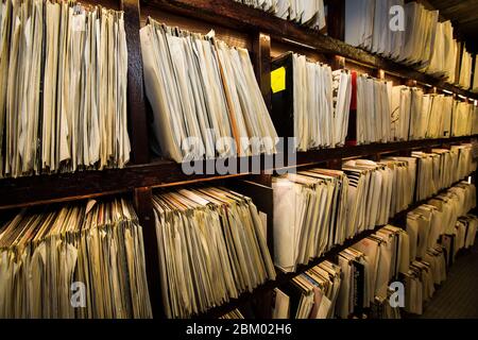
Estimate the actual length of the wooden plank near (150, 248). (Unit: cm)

38.6 cm

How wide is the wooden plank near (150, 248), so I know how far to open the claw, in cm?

3.8 cm

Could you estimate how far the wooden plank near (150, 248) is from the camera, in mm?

738 mm

